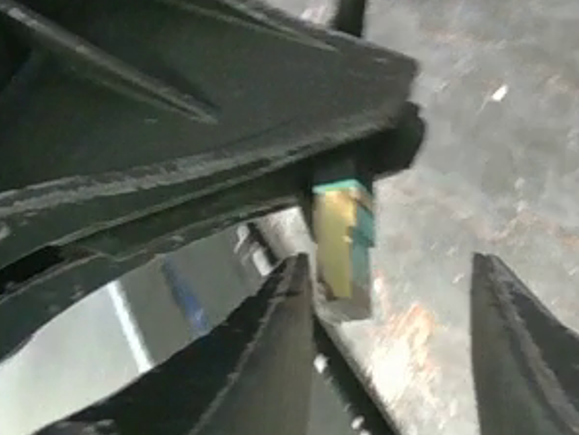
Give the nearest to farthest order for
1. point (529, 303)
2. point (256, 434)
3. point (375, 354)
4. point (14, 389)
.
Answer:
point (256, 434), point (529, 303), point (375, 354), point (14, 389)

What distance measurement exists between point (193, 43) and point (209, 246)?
28.1cm

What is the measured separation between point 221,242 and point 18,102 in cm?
26.7

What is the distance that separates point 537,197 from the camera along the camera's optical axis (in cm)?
26.7

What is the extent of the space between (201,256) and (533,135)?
0.22 meters

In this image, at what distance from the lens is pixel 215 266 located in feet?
1.43

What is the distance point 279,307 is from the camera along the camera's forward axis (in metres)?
0.12

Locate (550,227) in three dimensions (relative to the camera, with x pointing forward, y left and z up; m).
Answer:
(0.262, -0.084, -0.003)

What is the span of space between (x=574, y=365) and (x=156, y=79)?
0.330ft

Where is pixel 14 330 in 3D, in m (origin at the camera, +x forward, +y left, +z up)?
(0.179, 0.054, -0.022)

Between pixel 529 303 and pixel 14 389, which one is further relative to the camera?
pixel 14 389

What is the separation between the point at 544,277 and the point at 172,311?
254 millimetres

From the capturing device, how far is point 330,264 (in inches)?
5.93

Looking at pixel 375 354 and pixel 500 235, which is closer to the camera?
pixel 500 235

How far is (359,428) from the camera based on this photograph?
33.9 centimetres

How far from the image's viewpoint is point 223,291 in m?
0.43

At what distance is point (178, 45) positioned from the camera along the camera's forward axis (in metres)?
0.17

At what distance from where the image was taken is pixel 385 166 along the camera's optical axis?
6.31 inches

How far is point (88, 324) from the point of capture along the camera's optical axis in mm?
574

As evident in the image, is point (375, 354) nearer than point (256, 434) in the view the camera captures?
No

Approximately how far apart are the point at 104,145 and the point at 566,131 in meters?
0.16

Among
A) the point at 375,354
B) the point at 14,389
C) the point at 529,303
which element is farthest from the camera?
the point at 14,389

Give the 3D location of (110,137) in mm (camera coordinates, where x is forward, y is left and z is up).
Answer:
(159, 32, 15)
